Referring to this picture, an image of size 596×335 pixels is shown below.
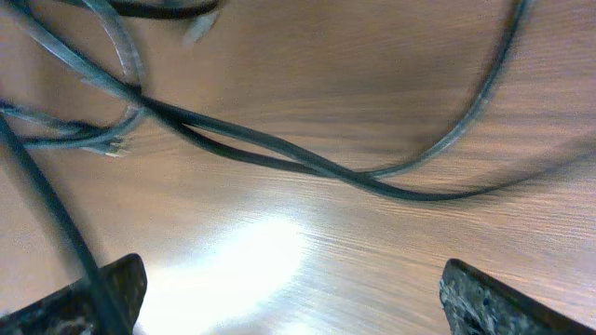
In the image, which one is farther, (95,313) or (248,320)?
(248,320)

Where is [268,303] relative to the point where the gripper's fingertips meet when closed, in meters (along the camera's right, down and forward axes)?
(-0.025, 0.094, 0.188)

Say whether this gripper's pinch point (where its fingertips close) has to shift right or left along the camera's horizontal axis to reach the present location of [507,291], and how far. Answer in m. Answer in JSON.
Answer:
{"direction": "right", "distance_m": 0.050}

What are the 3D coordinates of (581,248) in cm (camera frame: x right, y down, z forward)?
(13.5, 3.9, 14.1)

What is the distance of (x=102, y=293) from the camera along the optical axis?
74mm

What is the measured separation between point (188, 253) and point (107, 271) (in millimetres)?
307

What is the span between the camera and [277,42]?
243 millimetres

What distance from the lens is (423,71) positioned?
0.18 m

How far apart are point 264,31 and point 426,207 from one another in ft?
0.61

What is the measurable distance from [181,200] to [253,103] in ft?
0.55

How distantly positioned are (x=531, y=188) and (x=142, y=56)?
41.8 centimetres

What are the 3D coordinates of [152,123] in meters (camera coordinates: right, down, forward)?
(-0.183, -0.055, 0.385)

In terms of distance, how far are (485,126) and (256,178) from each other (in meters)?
0.18

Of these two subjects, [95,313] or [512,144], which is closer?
[95,313]

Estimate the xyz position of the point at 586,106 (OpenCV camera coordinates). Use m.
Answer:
(0.131, -0.027, 0.135)

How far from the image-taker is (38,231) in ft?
2.28

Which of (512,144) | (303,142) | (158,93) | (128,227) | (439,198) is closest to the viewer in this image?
(512,144)

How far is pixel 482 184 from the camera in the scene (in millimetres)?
164

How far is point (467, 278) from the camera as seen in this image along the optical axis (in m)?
0.08

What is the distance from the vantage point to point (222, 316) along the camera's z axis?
0.33 m

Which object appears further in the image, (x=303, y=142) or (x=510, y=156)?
(x=303, y=142)

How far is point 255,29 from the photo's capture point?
0.841 feet

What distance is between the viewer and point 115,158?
47.2cm

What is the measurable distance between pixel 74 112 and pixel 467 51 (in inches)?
25.93

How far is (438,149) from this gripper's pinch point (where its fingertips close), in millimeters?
125

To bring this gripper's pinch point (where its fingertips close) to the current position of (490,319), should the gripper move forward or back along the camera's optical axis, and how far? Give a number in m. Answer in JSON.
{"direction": "back", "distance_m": 0.022}

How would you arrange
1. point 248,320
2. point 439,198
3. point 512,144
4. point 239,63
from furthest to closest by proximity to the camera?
point 248,320, point 239,63, point 439,198, point 512,144
